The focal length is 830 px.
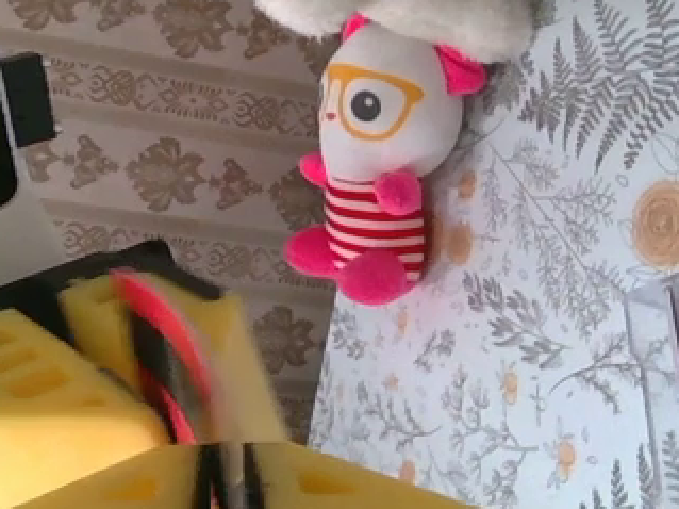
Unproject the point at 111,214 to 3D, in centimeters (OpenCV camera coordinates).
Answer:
(-20.4, -3.6, 72.9)

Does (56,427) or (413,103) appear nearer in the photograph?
(56,427)

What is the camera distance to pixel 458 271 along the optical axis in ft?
1.861

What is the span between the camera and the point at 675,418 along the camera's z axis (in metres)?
0.393

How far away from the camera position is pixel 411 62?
21.24 inches

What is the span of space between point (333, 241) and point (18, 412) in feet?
1.576

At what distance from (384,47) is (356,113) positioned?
47 mm

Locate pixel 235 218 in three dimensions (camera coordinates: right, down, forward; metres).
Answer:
(-0.098, -0.034, 0.772)

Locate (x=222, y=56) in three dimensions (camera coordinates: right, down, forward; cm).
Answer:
(-10.5, -17.9, 73.4)

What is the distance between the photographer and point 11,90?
187mm

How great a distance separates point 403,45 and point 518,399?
228 millimetres

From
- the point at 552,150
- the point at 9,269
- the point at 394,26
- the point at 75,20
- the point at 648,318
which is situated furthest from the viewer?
the point at 75,20

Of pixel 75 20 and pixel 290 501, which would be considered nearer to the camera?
pixel 290 501

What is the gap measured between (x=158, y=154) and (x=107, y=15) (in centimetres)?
13.1

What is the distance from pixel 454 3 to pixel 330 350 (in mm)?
343

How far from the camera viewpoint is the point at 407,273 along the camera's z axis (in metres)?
0.587

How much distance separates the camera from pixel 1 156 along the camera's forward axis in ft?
0.621

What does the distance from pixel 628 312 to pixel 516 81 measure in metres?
0.181

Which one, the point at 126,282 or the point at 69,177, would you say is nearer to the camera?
the point at 126,282

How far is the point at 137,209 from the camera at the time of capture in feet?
2.417

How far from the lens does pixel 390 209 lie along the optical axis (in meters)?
0.561

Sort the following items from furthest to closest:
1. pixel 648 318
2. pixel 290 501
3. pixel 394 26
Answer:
pixel 394 26, pixel 648 318, pixel 290 501

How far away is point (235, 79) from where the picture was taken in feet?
2.436
